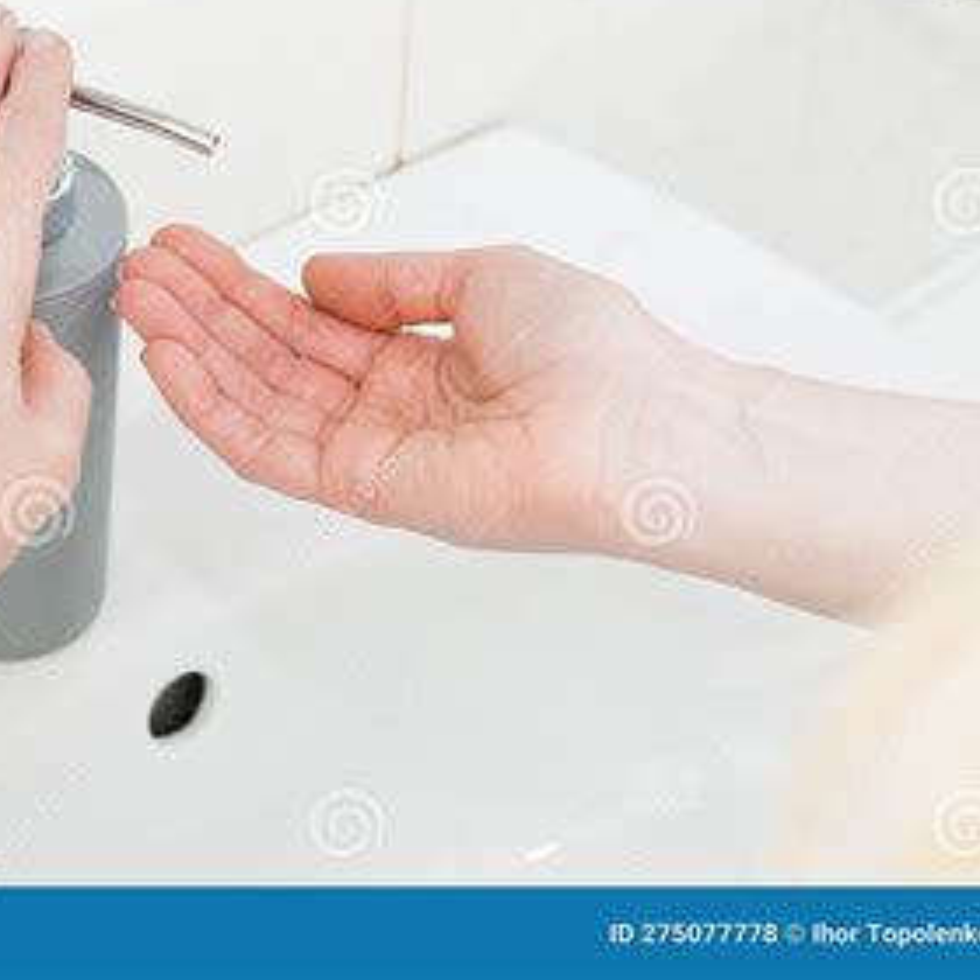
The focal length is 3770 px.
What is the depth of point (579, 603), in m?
1.231
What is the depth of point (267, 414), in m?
1.152
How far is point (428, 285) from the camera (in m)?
1.161
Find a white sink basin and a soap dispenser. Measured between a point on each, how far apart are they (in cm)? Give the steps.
White sink basin: pixel (404, 638), depth ~ 121.7 cm
Soap dispenser: pixel (92, 341), depth ~ 109.7 cm
Gap in the image plane ~ 13.6 cm
Depth gap = 121.7 - 109.7 = 12.0 cm
Straight-line distance = sqrt(gap in the image plane**2 + depth gap**2) = sqrt(13.6**2 + 12.0**2) = 18.1 cm
